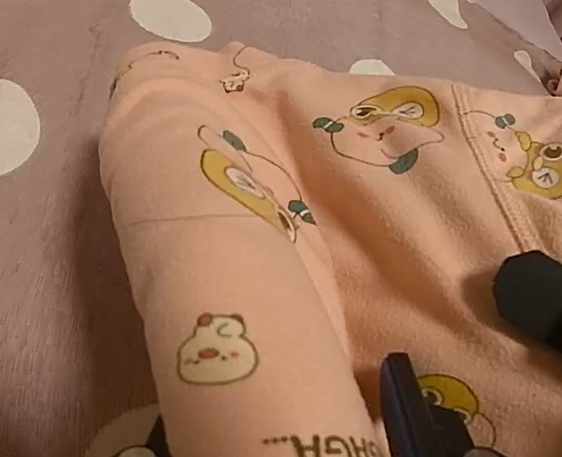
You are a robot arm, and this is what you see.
point (33,368) camera depth - 0.164 m
depth at point (388,194) - 0.137 m
point (113,328) depth - 0.191 m
